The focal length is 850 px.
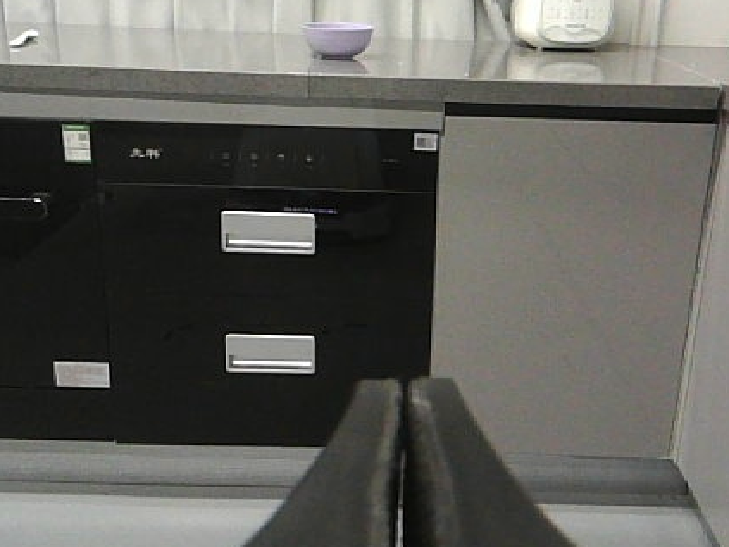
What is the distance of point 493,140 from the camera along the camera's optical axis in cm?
142.7

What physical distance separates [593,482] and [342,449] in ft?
5.57

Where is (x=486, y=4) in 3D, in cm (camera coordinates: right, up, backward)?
(28.4, 62.5, -195.0)

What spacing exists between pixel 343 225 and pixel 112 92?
1.452 ft

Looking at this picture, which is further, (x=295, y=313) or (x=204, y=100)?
(x=295, y=313)

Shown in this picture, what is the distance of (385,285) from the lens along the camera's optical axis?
154.5 centimetres

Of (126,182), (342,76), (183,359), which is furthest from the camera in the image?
(183,359)

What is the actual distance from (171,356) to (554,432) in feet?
2.41

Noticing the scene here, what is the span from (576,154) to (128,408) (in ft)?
3.12

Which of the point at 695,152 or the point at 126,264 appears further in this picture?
the point at 126,264

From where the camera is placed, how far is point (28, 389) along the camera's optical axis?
1651 millimetres

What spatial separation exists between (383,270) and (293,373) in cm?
26.8

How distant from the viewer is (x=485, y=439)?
3.91 inches

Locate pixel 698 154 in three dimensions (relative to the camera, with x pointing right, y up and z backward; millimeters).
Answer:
(565, 201, -1417)

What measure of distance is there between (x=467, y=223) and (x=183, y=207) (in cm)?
49.6

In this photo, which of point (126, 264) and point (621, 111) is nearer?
point (621, 111)

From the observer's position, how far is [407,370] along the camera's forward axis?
1.61m

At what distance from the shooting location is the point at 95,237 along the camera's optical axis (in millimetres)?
1532

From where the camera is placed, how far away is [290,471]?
1.71 metres

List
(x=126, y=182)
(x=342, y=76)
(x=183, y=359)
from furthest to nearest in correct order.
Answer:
(x=183, y=359) > (x=126, y=182) > (x=342, y=76)

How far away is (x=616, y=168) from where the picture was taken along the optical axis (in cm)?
143.4

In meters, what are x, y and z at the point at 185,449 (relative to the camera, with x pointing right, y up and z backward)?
(-0.344, -0.338, -1.696)

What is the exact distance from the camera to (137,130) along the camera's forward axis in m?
1.46
